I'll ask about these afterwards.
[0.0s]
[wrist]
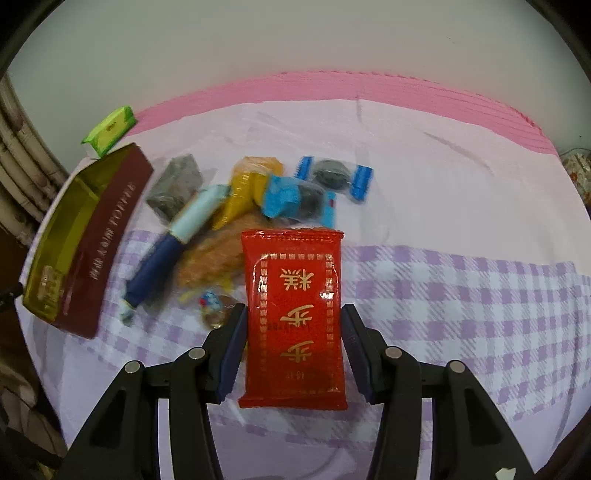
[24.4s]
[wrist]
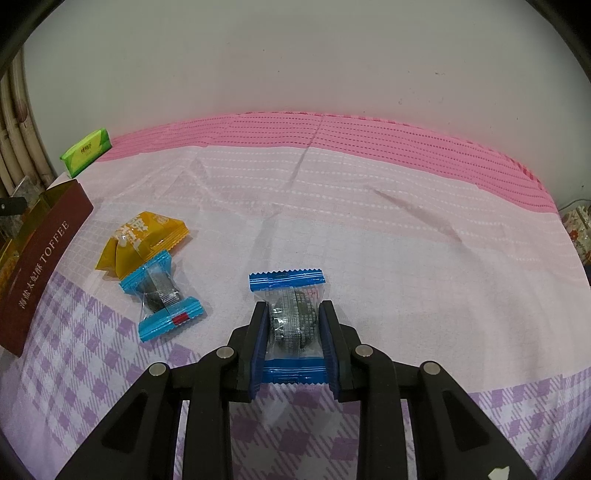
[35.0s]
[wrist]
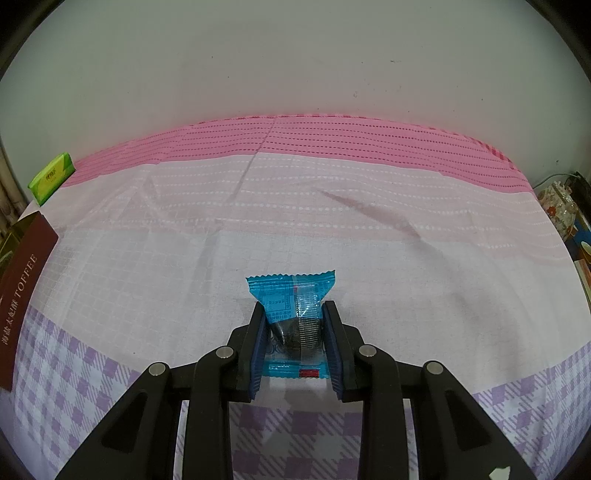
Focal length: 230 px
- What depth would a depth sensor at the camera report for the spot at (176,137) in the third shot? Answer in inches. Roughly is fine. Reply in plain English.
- Around 14 inches.
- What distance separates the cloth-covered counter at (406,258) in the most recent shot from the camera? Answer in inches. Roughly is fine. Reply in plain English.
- 6 inches from the camera.
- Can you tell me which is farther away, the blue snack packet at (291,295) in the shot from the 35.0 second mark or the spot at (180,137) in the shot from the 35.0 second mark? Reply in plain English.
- I'd go with the spot at (180,137) in the shot from the 35.0 second mark.
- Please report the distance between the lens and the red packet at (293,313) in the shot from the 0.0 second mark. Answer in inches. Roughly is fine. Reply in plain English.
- Somewhere near 4 inches.
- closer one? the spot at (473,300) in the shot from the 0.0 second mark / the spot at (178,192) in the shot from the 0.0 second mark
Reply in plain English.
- The spot at (473,300) in the shot from the 0.0 second mark is the nearer one.
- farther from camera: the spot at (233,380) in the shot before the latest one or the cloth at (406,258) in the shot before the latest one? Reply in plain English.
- That's the cloth at (406,258) in the shot before the latest one.
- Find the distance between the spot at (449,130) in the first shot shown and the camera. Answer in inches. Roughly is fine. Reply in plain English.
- Looks like 9 inches.
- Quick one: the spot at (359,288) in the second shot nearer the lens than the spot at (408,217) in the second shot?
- yep
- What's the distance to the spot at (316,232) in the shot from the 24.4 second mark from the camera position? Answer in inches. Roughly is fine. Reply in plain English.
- I'd say 6 inches.
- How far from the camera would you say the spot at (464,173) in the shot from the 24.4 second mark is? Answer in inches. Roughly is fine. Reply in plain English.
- About 8 inches.
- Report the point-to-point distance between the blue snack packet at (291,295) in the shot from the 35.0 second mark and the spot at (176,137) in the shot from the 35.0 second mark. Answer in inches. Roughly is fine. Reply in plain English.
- It comes to 16 inches.
